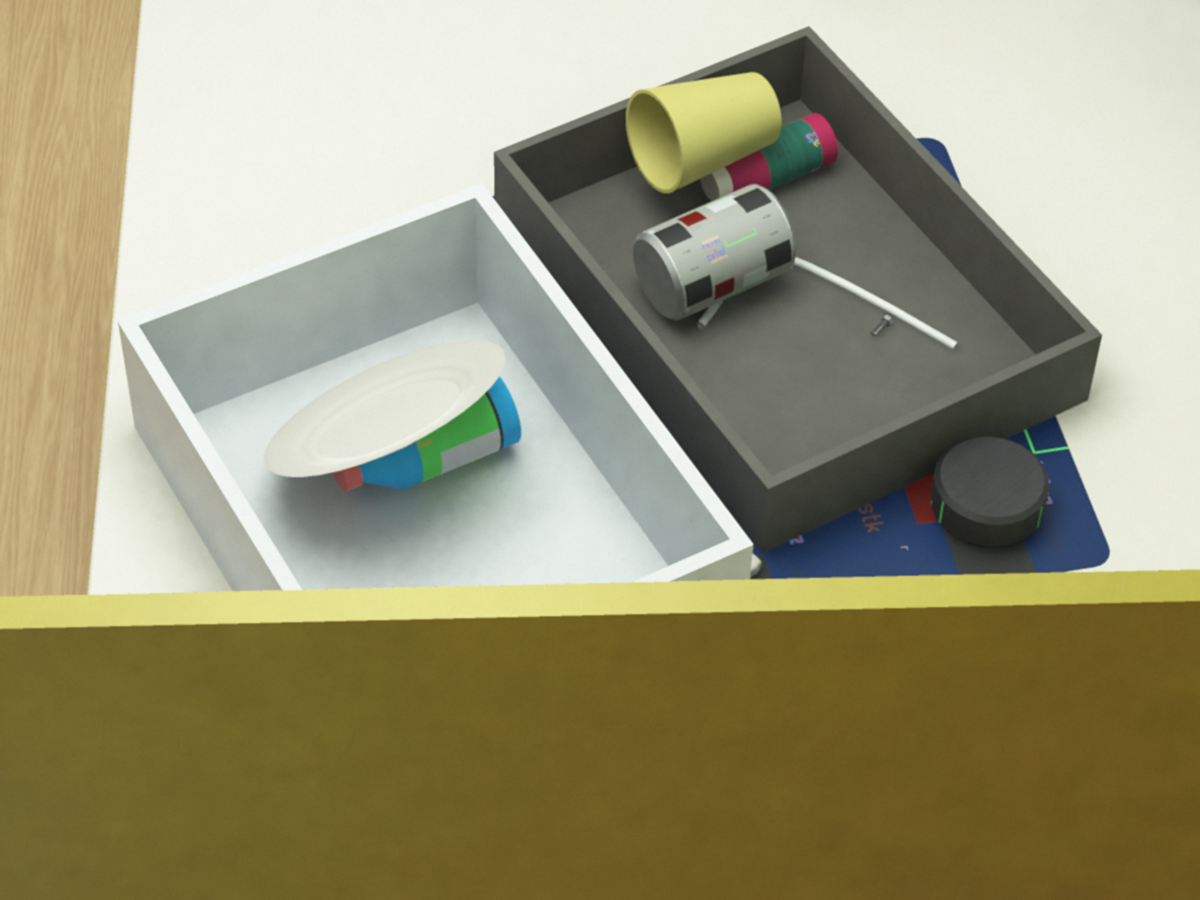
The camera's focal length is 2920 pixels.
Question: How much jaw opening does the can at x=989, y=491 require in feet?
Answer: Around 0.3 feet

